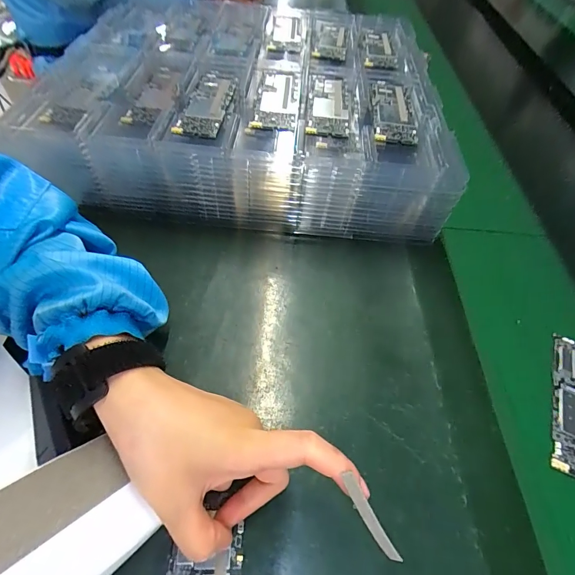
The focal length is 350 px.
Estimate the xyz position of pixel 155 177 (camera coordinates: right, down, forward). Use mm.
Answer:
(-126, -105, 329)

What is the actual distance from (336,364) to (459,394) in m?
0.098

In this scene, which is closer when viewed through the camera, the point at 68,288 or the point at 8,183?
the point at 68,288

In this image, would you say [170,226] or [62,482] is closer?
[62,482]

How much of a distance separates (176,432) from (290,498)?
3.73 inches

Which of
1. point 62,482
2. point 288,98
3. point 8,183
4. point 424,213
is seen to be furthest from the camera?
point 288,98

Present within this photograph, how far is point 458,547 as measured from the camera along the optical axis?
22.3 centimetres

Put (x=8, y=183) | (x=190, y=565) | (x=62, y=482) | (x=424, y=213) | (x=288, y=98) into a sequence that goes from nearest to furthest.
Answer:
(x=62, y=482), (x=190, y=565), (x=8, y=183), (x=424, y=213), (x=288, y=98)

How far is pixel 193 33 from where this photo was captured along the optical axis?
51.3 cm

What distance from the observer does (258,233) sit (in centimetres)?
37.3

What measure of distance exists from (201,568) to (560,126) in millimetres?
871

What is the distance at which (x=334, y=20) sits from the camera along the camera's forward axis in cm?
53.0

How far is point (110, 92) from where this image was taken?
38.8 cm

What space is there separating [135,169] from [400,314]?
28.2 centimetres

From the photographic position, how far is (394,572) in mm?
215

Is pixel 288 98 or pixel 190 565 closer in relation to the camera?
pixel 190 565

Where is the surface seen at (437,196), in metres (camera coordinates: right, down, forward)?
(0.137, -0.084, 0.321)

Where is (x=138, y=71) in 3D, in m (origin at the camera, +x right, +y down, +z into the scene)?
(-0.182, -0.265, 0.418)

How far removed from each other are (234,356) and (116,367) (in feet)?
0.338

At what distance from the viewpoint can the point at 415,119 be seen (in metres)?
0.394

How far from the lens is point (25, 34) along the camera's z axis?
0.780m

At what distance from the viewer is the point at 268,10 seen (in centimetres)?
56.2

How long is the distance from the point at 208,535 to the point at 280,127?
13.80 inches
